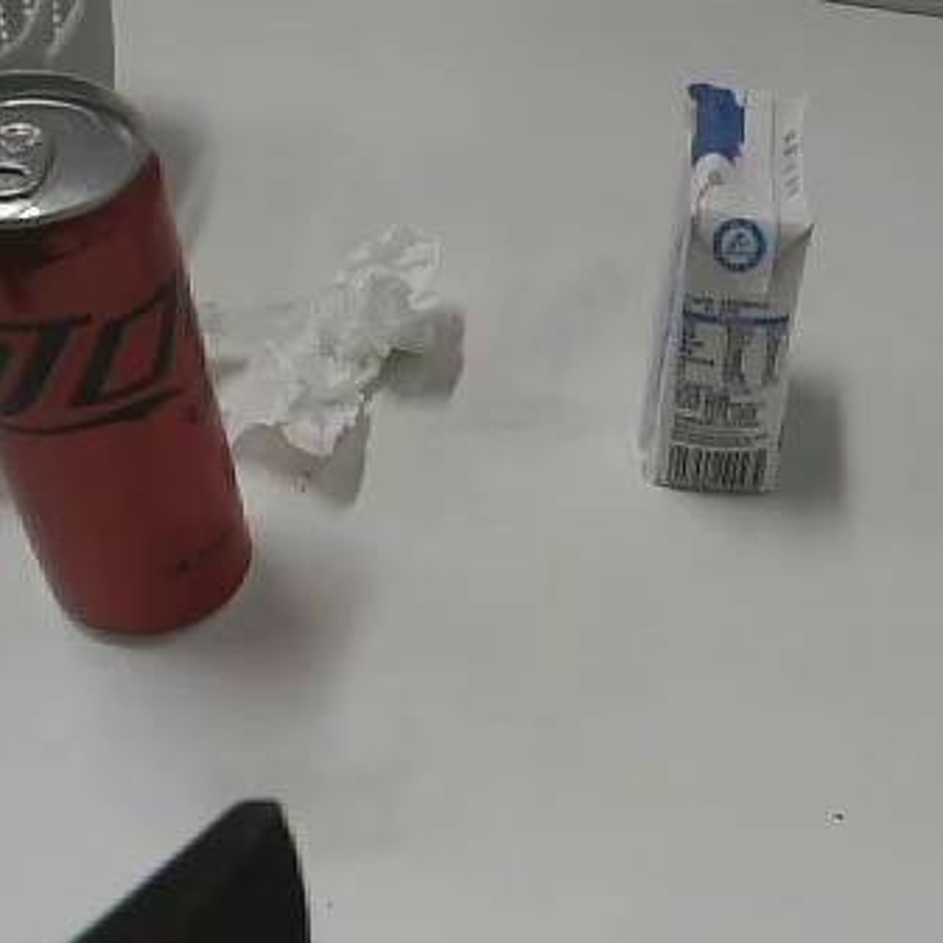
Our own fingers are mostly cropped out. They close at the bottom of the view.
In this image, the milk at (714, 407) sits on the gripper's right.
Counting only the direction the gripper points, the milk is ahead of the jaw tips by 292 millimeters.
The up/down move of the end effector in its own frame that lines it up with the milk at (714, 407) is 36 millimeters down.
